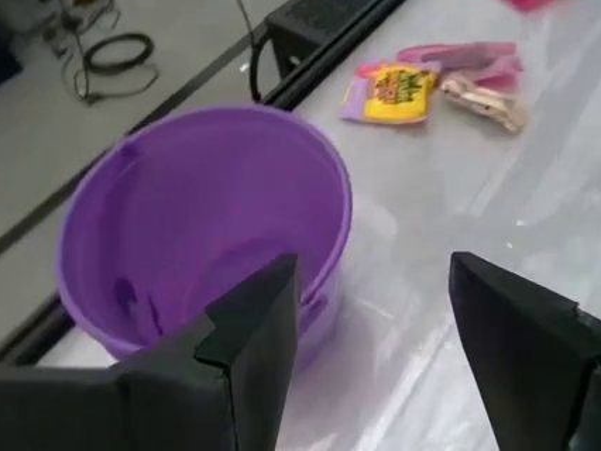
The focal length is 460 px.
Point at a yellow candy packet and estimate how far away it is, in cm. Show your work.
Position in the image: (385, 99)
Edges: (346, 93), (430, 93)
Size in pixels = 430 - 346 = 84 px
Actual size ≈ 7.8 cm
Distance from the camera = focal length × actual size / size in pixels = 460 × 7.8 / 84 = 42.7 cm
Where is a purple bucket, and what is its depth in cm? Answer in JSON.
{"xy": [216, 192], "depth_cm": 29.8}
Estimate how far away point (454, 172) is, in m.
0.360
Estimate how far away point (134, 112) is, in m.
1.755
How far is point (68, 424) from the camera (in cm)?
3.6
